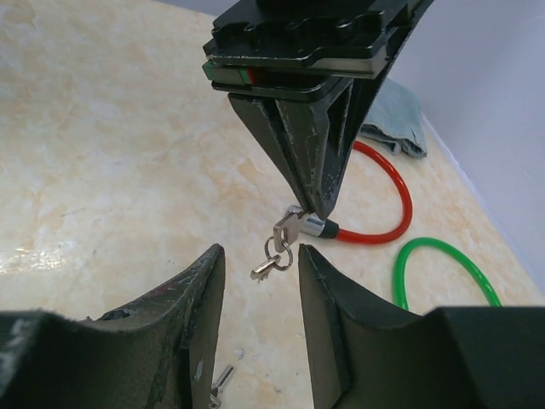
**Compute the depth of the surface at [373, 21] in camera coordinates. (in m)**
The surface at [373, 21] sits about 0.098 metres away.

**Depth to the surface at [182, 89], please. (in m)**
Somewhere near 0.419 metres.

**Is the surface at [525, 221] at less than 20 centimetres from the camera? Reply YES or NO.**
NO

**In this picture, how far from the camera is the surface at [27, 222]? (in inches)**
The surface at [27, 222] sits about 10.0 inches away.

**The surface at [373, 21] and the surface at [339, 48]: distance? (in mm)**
That's roughly 12 millimetres.

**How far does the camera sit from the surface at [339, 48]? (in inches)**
The depth is 4.0 inches.

